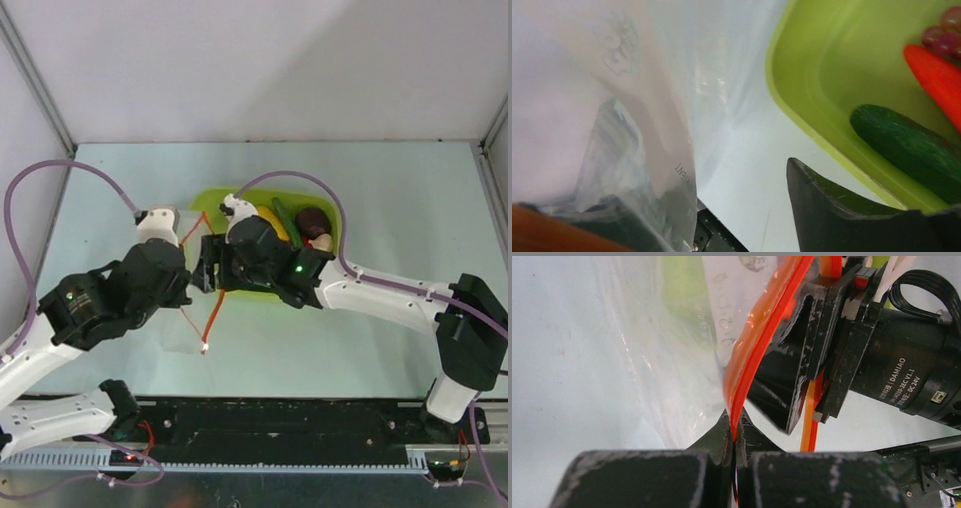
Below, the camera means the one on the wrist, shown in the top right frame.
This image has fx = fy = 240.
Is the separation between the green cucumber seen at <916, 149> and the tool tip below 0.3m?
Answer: Yes.
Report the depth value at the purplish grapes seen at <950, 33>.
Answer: 0.206m.
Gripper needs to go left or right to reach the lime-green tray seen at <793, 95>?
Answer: Right.
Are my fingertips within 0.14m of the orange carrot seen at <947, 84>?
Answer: No.
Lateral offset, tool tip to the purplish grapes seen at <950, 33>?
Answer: Right: 0.181m.
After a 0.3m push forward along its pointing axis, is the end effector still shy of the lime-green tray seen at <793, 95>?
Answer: No.
